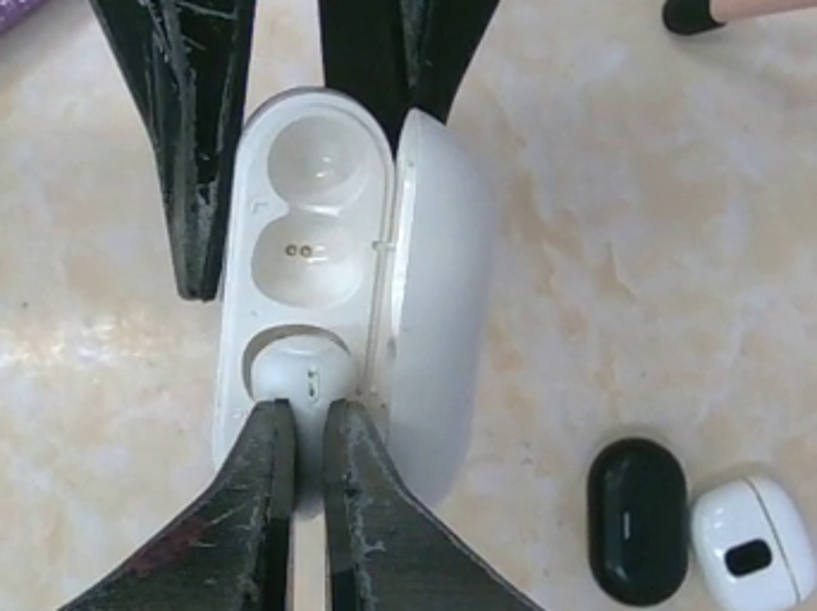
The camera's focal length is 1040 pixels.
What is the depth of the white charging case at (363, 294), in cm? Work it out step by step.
Actual size ≈ 3.8 cm
Edge pixels: (222, 278), (483, 308)
Size in the image = √((483 − 222)² + (308 − 278)²) = 263 px
Distance = focal length × actual size ÷ size in the image = 1040 × 3.8 ÷ 263 = 15.0 cm
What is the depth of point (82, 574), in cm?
43.0
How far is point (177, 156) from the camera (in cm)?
16.0
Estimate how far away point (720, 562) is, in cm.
40.9
